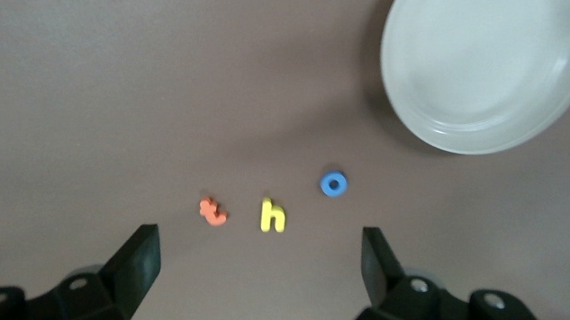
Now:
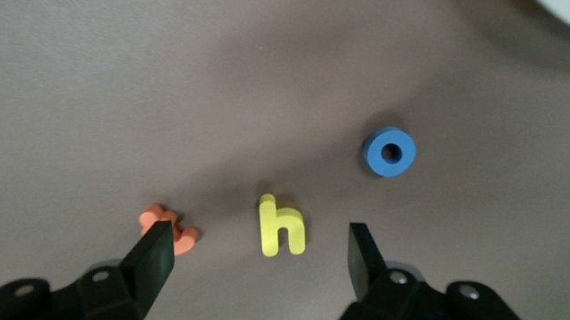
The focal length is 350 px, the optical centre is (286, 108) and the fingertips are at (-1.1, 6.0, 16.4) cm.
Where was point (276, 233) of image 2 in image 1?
[269, 219]
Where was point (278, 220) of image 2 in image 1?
[272, 212]
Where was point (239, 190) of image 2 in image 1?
[253, 193]
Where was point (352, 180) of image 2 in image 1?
[312, 195]
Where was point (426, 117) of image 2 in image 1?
[354, 168]
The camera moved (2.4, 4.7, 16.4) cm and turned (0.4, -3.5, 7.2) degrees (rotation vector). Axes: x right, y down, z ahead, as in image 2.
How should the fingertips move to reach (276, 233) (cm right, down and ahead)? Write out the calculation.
Match in image 1: (269, 219)
Lens distortion: small
With the camera's turn undone = (269, 219) rotated by (-0.4, 3.5, -7.2) degrees = (305, 222)
Shift in x = 305 − 276 = 29 px
Pixels from centre = 305 − 286 = 19 px
Depth = (focal length × move right − pixels from centre × move ahead) / shift = (350 × 2.4 − 19 × 16.4) / 29 = (840 − 311.6) / 29 = 528.4 / 29 = 18.2 cm
Right of the camera = (x − centre x) × depth / focal length = (276 − 286) × 18.2 / 350 = -0.5 cm
Down from the camera = (y − centre y) × depth / focal length = (233 − 108) × 18.2 / 350 = 6.5 cm
Offset = (right, down, depth) − fingertips = (-0.5, 6.5, 18.2) − (-1.1, 6.0, 16.4) = (0.6, 0.5, 1.8) cm
Between the fingers? no
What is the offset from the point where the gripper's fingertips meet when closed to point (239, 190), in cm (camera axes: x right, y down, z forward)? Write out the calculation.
Match in image 1: (253, 193)
Lens distortion: small
With the camera's turn undone = (253, 193) rotated by (-0.4, 3.5, -7.2) degrees = (285, 197)
Shift in x = 285 − 239 = 46 px
Pixels from centre = 285 − 286 = -1 px
Depth = (focal length × move right − pixels from centre × move ahead) / shift = (350 × 2.4 − (-1) × 16.4) / 46 = (840 − (-16.4)) / 46 = 856.4 / 46 = 18.6 cm
Right of the camera = (x − centre x) × depth / focal length = (239 − 286) × 18.6 / 350 = -2.5 cm
Down from the camera = (y − centre y) × depth / focal length = (190 − 108) × 18.6 / 350 = 4.4 cm
Offset = (right, down, depth) − fingertips = (-2.5, 4.4, 18.6) − (-1.1, 6.0, 16.4) = (-1.4, -1.6, 2.2) cm
Between the fingers? no
